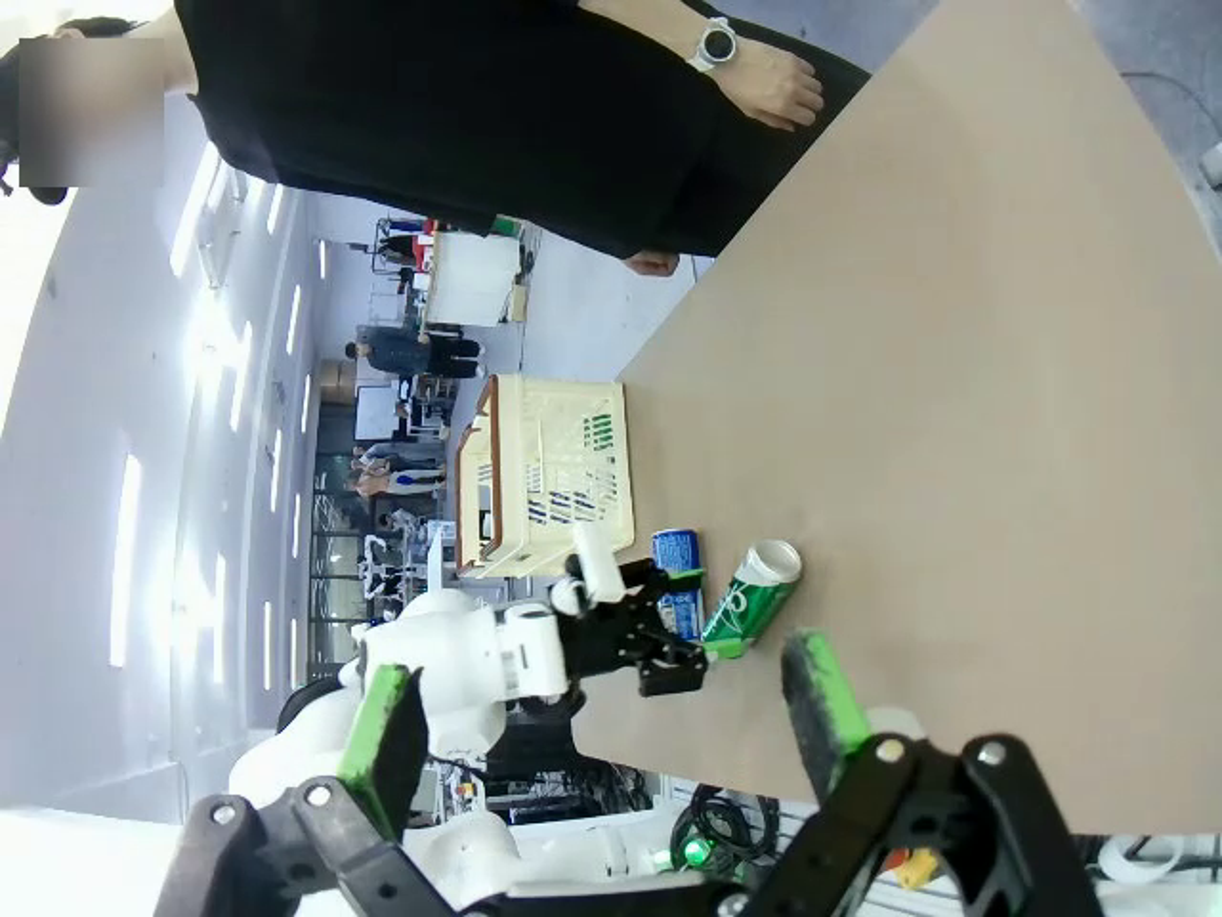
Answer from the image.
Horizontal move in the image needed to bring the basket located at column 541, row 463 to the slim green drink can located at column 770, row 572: right.
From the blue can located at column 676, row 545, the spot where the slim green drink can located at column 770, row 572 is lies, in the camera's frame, 65 millimetres right, 4 millimetres down and 187 millimetres back.
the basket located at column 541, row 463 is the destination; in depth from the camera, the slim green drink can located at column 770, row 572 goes farther
